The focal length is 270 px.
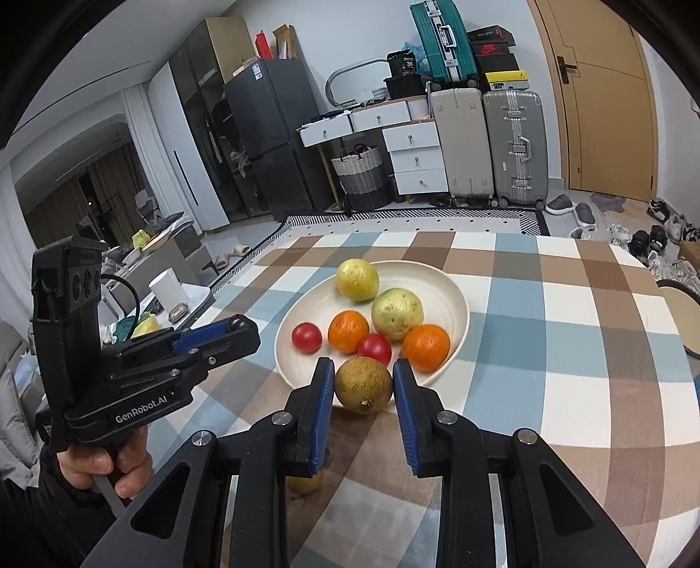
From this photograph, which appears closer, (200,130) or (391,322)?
(391,322)

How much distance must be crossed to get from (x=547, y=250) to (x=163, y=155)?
3890 mm

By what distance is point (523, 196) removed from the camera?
128.8 cm

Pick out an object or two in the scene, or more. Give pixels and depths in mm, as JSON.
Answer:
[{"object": "brownish round fruit", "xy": [362, 385], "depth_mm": 112}, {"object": "dark fridge", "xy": [271, 140], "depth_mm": 1761}]

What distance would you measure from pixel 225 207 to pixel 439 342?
3.200 m

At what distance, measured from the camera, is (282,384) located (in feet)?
0.847

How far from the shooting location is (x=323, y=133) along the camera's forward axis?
157.3 cm

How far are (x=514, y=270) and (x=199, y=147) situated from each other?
123.71 inches

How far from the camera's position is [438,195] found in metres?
1.630

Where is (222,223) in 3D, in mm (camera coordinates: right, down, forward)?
(-1702, -973, 2860)

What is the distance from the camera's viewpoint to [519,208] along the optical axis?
53.37 inches

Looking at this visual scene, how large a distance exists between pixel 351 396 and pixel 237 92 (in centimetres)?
245.5

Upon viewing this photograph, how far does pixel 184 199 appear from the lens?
2775mm

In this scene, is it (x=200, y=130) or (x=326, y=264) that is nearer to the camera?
(x=326, y=264)

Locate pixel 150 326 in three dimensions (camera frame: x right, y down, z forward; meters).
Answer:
(-0.564, 0.061, 0.549)

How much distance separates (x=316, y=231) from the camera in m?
1.826

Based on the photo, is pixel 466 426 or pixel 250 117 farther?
pixel 250 117

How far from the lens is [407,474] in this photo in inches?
6.31
